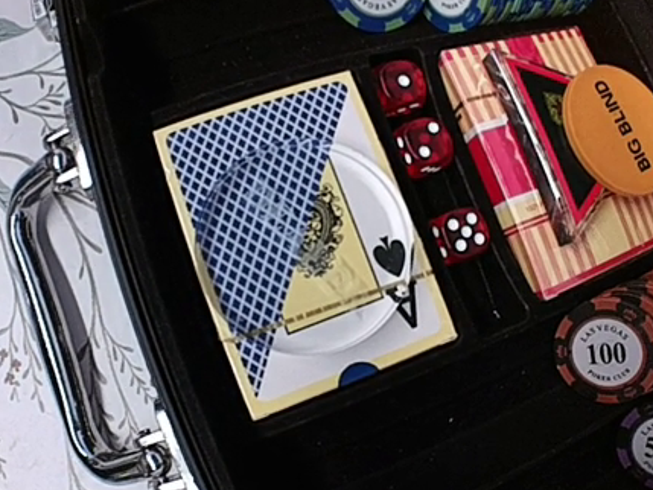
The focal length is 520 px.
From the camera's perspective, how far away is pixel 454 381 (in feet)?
0.534

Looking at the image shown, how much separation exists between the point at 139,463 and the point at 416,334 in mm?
89

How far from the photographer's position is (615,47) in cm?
16.9

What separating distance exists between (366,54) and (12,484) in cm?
19.1

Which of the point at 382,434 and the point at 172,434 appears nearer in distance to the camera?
the point at 172,434

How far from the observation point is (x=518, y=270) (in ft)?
0.529

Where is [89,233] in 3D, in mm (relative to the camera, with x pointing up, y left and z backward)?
(5, 81, -164)

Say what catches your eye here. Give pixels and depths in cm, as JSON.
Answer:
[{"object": "orange disc", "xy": [620, 151], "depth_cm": 15.2}]

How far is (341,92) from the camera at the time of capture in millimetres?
157

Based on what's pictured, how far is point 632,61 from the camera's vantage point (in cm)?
16.5

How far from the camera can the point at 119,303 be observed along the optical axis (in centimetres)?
16.2

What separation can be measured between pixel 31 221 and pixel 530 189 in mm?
166

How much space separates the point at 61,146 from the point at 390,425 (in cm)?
13.5

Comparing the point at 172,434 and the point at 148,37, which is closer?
the point at 172,434

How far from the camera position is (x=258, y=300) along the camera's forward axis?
0.140 metres

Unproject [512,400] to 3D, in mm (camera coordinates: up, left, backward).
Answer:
(-53, -64, -165)

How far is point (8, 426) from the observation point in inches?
5.84

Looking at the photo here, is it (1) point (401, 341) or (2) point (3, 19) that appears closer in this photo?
(1) point (401, 341)
